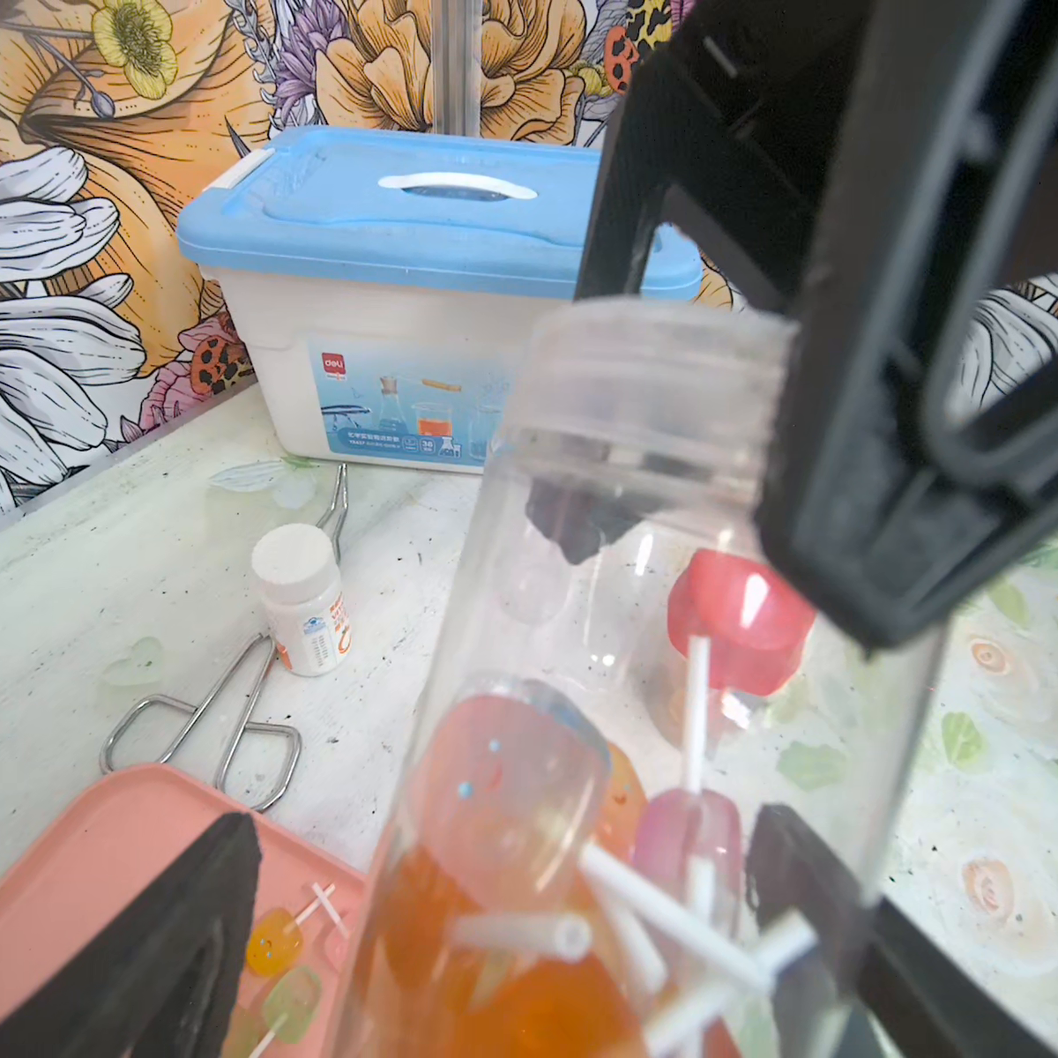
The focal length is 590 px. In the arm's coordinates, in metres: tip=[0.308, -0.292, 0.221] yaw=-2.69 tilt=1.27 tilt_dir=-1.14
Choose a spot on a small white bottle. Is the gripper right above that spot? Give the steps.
Small white bottle: pixel (300, 597)
Going straight down, the gripper lands at: (514, 847)
Error right in the picture ≈ -0.104 m
Error up in the picture ≈ 0.166 m
Picture right, in the arm's axes = (cos(yaw), sin(yaw)) = (cos(-2.69), sin(-2.69)) = (-0.900, -0.436)
Picture up, in the arm's axes = (-sin(yaw), cos(yaw)) = (0.436, -0.900)
Move = error right × picture right + error up × picture up = -0.104 × (-0.900, -0.436) + 0.166 × (0.436, -0.900) = (0.166, -0.104) m
Goal = tip + move = (0.308, -0.292) + (0.166, -0.104) = (0.474, -0.396) m
Distance to move = √(0.166² + (-0.104)²) = 0.196 m
Lined up (within 0.02 m)? 0.196 ≥ 0.02, so no
